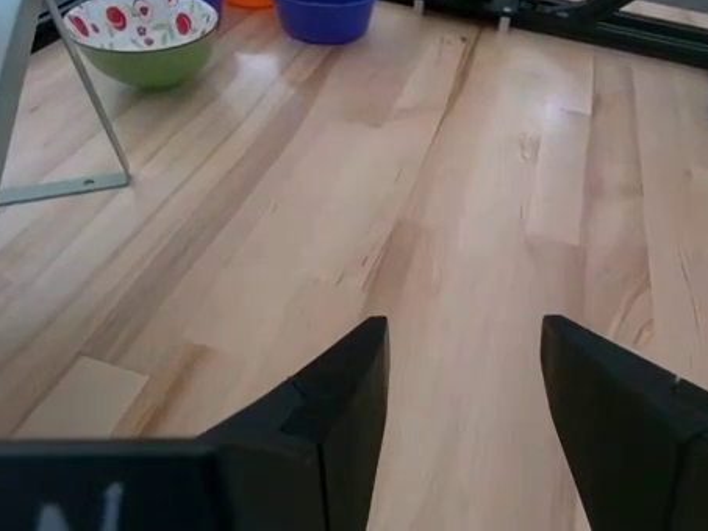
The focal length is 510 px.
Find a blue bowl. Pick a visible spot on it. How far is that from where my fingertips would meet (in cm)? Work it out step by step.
Where the fingertips would meet: pixel (470, 344), depth ≈ 11.0 cm
Blue bowl: pixel (341, 10), depth ≈ 52.3 cm
Ahead = object depth − fingertip depth = 52.3 − 11.0 = 41.3 cm
Right of the fingertips ≈ -9.5 cm
Down from the fingertips ≈ -27.4 cm
Distance = √(ahead² + right² + down²) = √(41.3² + (-9.5)² + (-27.4)²) = 50.5 cm
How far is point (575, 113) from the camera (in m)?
0.512
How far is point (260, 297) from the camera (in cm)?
31.9
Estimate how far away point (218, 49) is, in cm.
52.2
